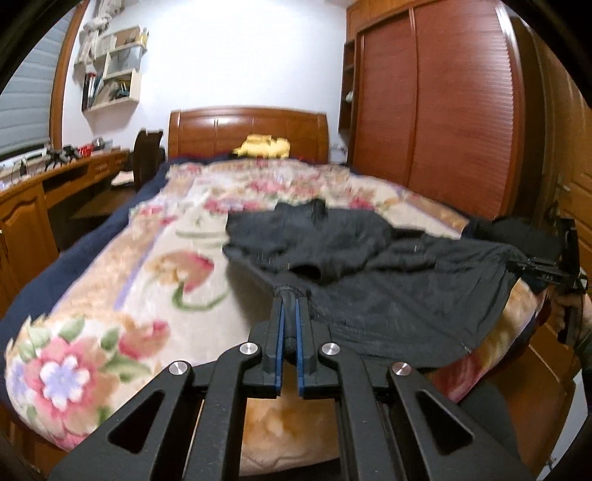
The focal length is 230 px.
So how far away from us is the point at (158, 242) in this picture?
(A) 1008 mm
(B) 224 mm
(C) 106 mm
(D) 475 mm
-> D
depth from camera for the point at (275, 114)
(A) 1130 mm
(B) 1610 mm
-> B
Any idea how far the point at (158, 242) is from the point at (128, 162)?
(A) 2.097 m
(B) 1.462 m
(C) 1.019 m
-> B
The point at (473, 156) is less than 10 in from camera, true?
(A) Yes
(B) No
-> B
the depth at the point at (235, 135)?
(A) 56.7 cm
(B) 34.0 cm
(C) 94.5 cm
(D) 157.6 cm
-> D
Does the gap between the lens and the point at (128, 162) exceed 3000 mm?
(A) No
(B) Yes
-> A
